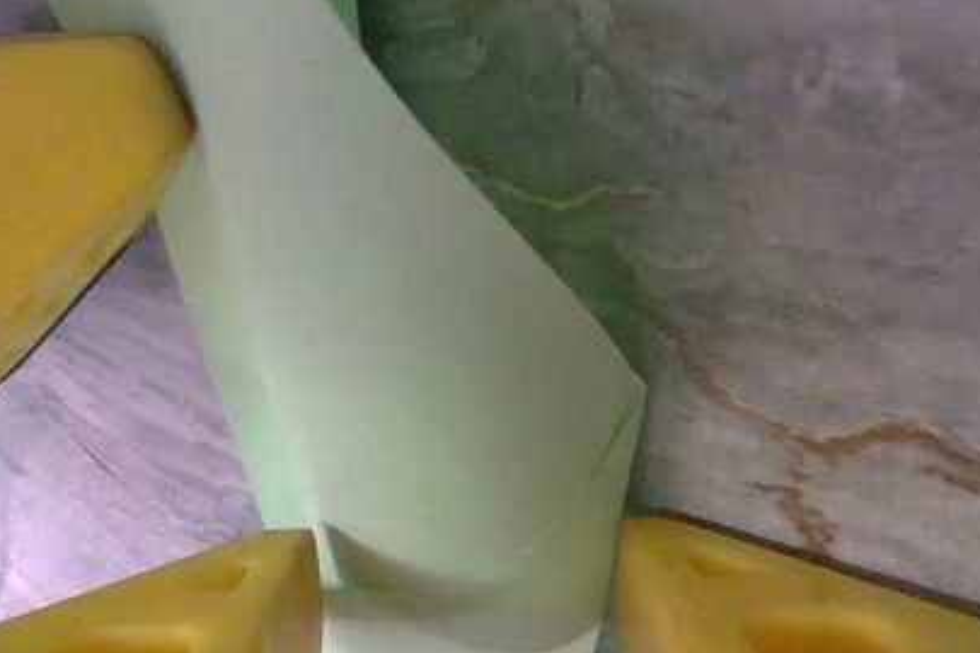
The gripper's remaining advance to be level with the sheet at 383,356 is 0.013 m.
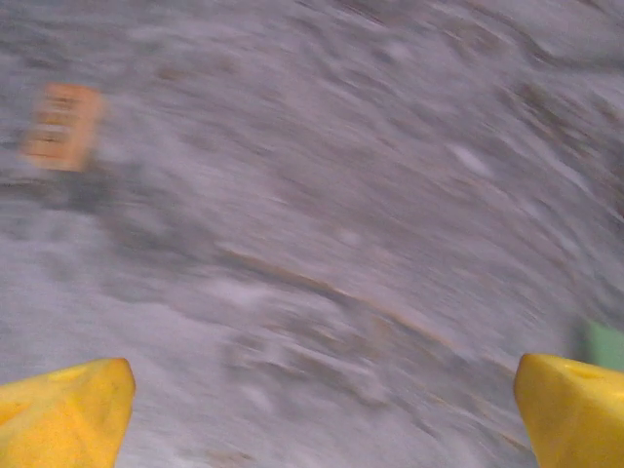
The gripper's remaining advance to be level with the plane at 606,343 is 0.130 m.
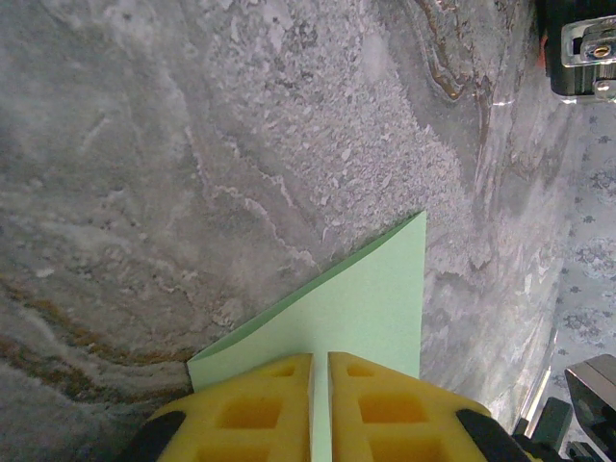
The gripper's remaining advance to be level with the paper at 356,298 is 0.024 m.
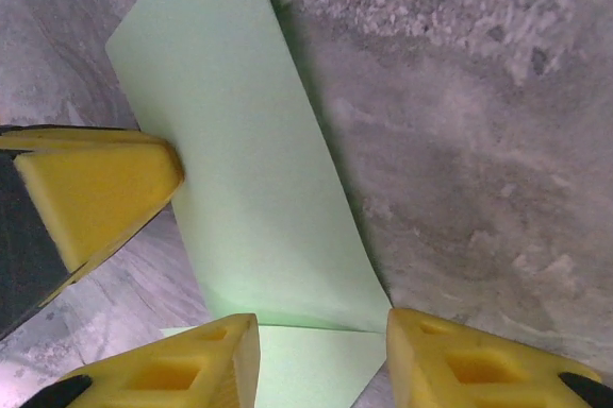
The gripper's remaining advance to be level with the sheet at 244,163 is 0.034 m.
